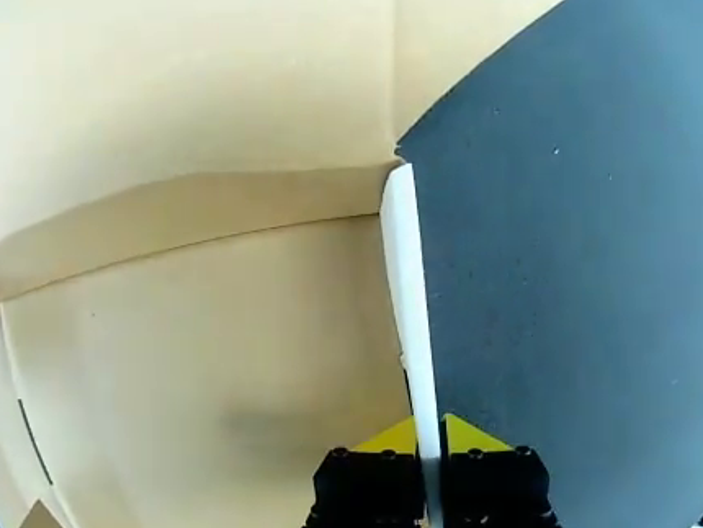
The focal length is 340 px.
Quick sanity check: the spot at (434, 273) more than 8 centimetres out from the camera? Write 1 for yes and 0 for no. 1
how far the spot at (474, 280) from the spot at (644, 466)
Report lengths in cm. 14.9 centimetres
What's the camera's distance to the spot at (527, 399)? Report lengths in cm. 10.6 centimetres
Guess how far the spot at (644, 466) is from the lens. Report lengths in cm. 10.7 centimetres
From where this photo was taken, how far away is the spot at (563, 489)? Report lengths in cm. 10.5 centimetres
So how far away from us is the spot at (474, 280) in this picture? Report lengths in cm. 10.7 centimetres
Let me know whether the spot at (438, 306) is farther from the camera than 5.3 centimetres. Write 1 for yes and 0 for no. 1
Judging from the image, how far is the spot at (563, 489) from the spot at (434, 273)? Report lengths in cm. 11.4 centimetres
